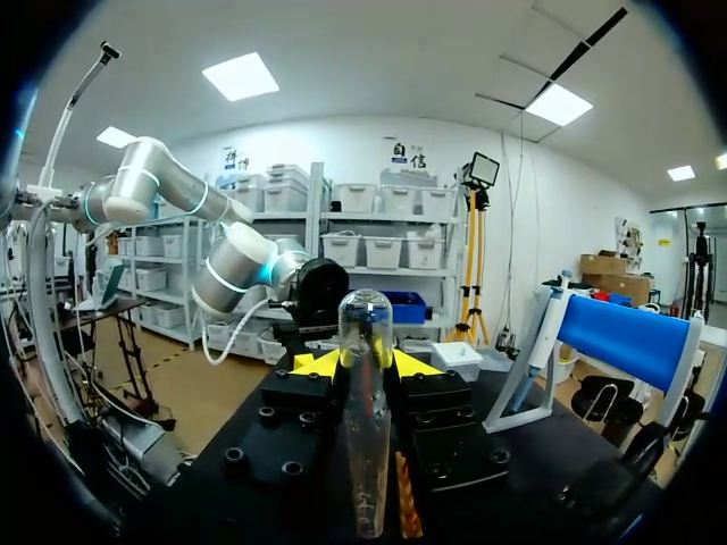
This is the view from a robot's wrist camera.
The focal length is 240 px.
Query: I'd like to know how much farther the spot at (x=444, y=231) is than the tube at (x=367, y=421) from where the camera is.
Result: approximately 2.05 metres
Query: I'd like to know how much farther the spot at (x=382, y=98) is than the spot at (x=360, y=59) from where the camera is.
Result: approximately 0.58 metres
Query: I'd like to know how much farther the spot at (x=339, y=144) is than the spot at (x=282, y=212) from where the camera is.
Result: approximately 0.50 metres
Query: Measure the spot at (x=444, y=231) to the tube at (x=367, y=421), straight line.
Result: approximately 2.21 metres
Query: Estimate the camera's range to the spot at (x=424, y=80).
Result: approximately 1.63 metres
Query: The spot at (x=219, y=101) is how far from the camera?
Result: approximately 1.75 metres
